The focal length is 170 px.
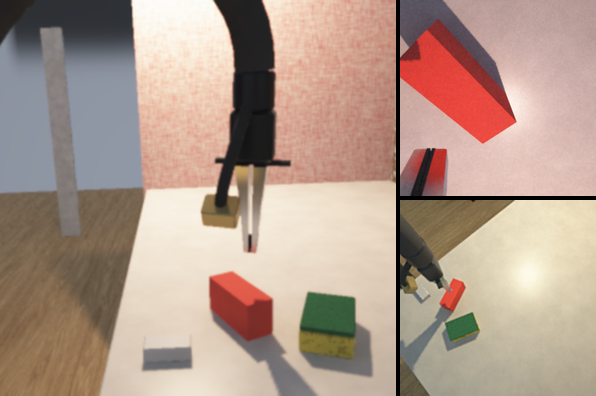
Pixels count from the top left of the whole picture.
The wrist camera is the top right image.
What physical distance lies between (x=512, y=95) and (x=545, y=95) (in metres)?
0.038

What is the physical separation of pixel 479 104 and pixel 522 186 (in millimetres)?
216

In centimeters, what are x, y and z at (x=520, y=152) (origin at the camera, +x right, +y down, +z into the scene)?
(3.0, 7.6, 24.4)

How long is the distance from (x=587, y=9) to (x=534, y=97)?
93mm

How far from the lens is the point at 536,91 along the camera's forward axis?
195 millimetres

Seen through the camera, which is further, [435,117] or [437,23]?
[435,117]

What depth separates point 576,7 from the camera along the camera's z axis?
155mm

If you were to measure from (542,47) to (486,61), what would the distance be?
0.178 feet

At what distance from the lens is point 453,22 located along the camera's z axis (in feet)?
0.474

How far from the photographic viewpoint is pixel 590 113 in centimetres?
22.4

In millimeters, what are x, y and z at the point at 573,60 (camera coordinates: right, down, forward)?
(75, -38, 182)

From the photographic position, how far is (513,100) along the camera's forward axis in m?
0.196

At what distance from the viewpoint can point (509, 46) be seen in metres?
0.164

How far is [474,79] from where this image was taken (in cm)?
12.3

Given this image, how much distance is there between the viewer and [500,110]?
0.461 feet
